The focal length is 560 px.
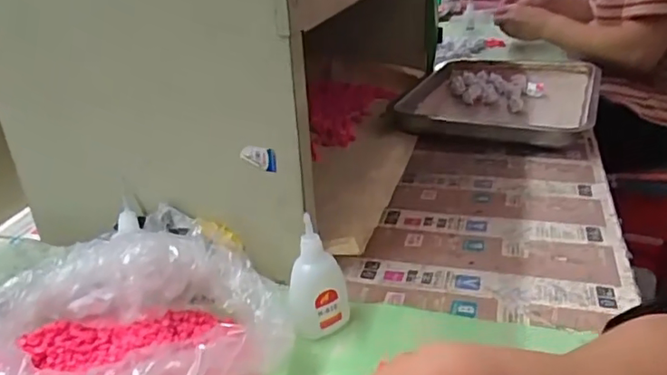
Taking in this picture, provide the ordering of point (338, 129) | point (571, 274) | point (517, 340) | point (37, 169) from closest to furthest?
point (517, 340), point (571, 274), point (37, 169), point (338, 129)

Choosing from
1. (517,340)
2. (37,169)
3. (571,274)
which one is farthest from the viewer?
(37,169)

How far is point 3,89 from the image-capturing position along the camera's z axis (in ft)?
1.599

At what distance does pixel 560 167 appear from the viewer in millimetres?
638

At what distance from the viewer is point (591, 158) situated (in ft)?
2.129

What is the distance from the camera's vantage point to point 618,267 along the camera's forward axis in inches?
18.51

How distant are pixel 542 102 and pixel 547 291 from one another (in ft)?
1.465

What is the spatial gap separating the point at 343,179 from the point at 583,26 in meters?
0.577

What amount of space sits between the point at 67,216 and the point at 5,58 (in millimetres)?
164

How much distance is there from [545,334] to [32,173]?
47.2 centimetres

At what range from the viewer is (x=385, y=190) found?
0.613m

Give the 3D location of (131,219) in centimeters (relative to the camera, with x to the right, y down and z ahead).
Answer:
(-17.4, 2.8, 48.5)

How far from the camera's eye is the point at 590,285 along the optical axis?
455 mm

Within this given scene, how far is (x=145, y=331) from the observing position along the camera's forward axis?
398 millimetres

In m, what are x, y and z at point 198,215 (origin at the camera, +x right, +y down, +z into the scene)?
(-0.122, 0.025, 0.506)

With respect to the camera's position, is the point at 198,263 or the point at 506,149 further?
the point at 506,149

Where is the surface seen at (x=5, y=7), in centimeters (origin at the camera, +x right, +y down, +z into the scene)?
(-25.8, -14.2, 44.3)

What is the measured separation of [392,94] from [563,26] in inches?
12.78

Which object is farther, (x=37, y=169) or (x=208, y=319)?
(x=37, y=169)

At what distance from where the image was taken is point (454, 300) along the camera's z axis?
1.482 ft

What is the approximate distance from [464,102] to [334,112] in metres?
0.194

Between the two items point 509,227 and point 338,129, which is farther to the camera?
point 338,129

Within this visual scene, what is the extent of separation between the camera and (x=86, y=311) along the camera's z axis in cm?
42.6
